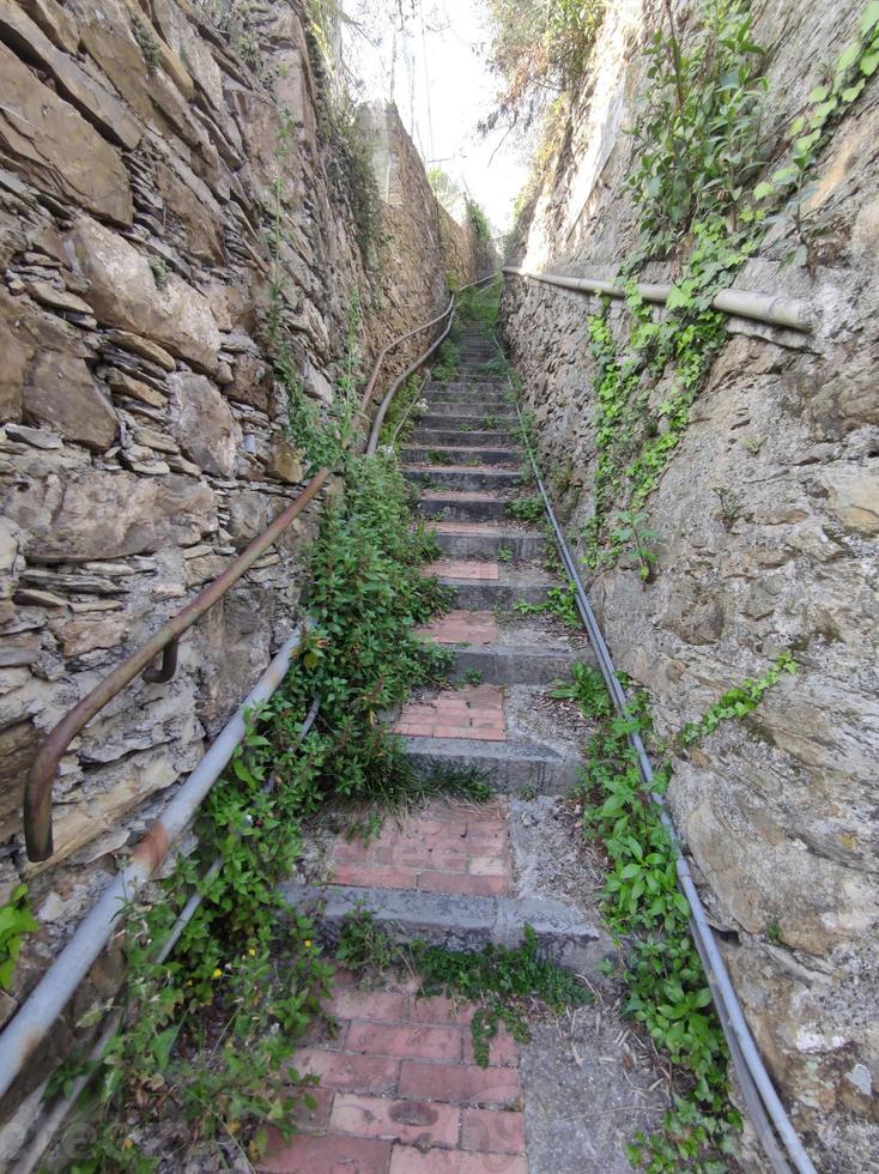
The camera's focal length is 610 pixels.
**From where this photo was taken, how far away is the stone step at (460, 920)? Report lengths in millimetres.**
about 1477 mm

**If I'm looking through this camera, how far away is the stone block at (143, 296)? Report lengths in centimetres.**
about 126.3 cm

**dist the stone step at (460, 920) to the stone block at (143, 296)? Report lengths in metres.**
about 1.567 m

